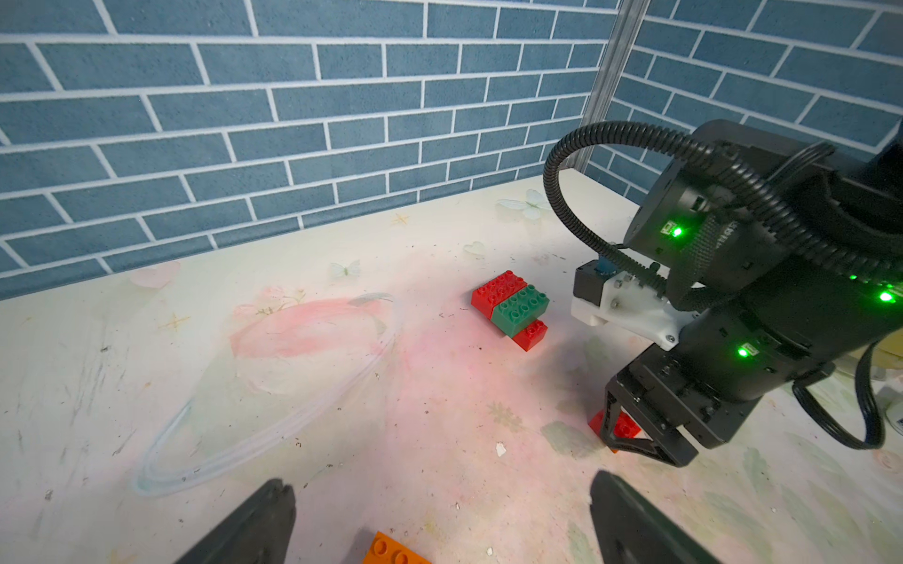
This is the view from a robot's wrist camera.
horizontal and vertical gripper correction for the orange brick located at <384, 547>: Left by 0.039 metres, down by 0.148 metres
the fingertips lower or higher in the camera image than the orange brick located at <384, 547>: Higher
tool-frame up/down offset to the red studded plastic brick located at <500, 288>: Down by 0.065 metres
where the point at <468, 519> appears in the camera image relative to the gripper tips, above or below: Below
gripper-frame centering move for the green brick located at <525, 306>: Right by 0.092 metres, down by 0.075 metres
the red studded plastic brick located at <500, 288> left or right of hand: Right
